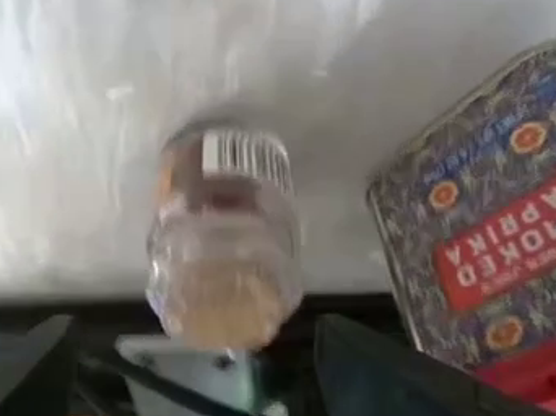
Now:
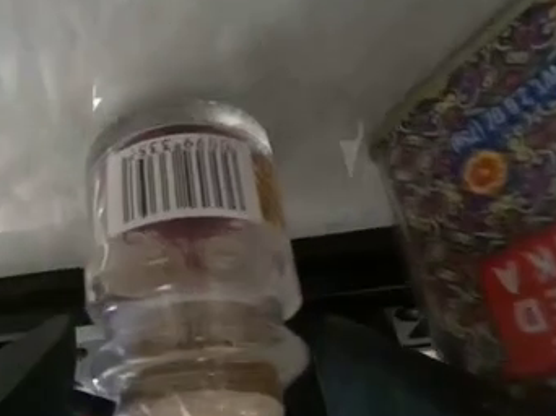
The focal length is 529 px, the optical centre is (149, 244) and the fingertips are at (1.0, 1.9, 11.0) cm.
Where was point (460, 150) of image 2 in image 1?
[429, 183]
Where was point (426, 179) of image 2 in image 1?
[404, 202]
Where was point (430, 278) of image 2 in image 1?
[403, 267]
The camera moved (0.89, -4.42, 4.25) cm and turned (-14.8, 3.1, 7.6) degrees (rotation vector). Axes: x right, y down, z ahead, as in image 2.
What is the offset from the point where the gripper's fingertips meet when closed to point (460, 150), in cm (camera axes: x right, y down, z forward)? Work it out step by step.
Same point in image 1: (429, 183)
Lens distortion: small
Corrected for the turn = (429, 183) rotated by (14.8, -3.1, -7.6) degrees = (392, 3)
Disparity in y = 3 - 150 = -147 px
Pixels from centre = 3 - 244 = -241 px
Depth = (focal length · move down - pixels from centre · move ahead) / disparity = (529 · (-4.42) - (-241) · 4.25) / (-147) = (-2338.18 - (-1024.25)) / (-147) = -1313.93 / (-147) = 8.9 cm
Right of the camera = (x - centre x) · depth / focal length = (460 - 149) · 8.9 / 529 = 5.2 cm
Down from the camera = (y - centre y) · depth / focal length = (150 - 244) · 8.9 / 529 = -1.6 cm
From the fingertips = (right, down, depth) - fingertips = (5.2, -1.6, 8.9) - (1.0, 1.9, 11.0) = (4.2, -3.5, -2.1) cm
Between the fingers? no
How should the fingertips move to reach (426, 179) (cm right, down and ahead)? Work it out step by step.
Same point in image 1: (404, 202)
Lens distortion: small
Corrected for the turn = (404, 202) rotated by (14.8, -3.1, -7.6) degrees = (367, 28)
Disparity in y = 28 - 179 = -151 px
Pixels from centre = 28 - 244 = -216 px
Depth = (focal length · move down - pixels from centre · move ahead) / disparity = (529 · (-4.42) - (-216) · 4.25) / (-151) = (-2338.18 - (-918)) / (-151) = -1420.18 / (-151) = 9.4 cm
Right of the camera = (x - centre x) · depth / focal length = (426 - 149) · 9.4 / 529 = 4.9 cm
Down from the camera = (y - centre y) · depth / focal length = (179 - 244) · 9.4 / 529 = -1.2 cm
From the fingertips = (right, down, depth) - fingertips = (4.9, -1.2, 9.4) - (1.0, 1.9, 11.0) = (3.9, -3.1, -1.6) cm
Between the fingers? no
